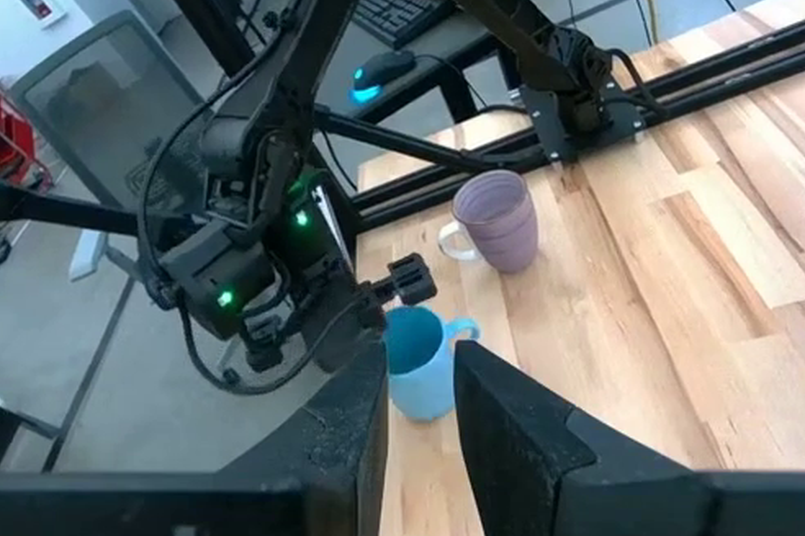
Input: If a level laser beam moves upward across the image from its bottom, which of the handle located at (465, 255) or the blue mug located at (429, 383) does it cross first?
Output: the blue mug
Input: A graduated filter darkens the photo progressively toward its bottom edge. Which of the light purple mug located at (494, 209) or the blue mug located at (429, 383) gets darkened more?
Output: the blue mug
